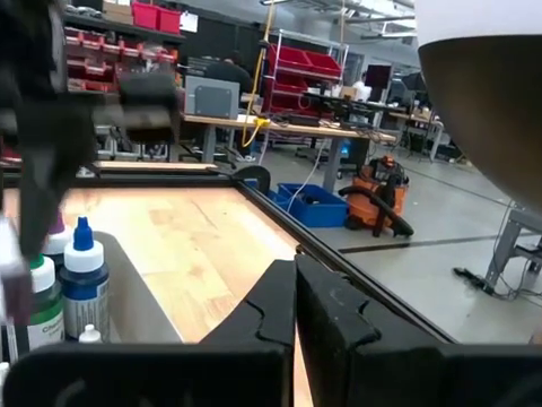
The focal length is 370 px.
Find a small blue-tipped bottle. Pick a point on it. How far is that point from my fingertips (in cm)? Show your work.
Where the fingertips would meet: at (293, 267), depth ≈ 10.9 cm
Small blue-tipped bottle: at (84, 271), depth ≈ 26.8 cm
Ahead = object depth - fingertip depth = 26.8 - 10.9 = 15.9 cm
Right of the fingertips ≈ -13.8 cm
Down from the fingertips ≈ 3.0 cm
Distance = sqrt(ahead^2 + right^2 + down^2) = sqrt(15.9^2 + (-13.8)^2 + 3.0^2) = 21.3 cm
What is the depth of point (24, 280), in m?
0.172
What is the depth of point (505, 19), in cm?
9.1
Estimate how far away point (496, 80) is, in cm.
9.9
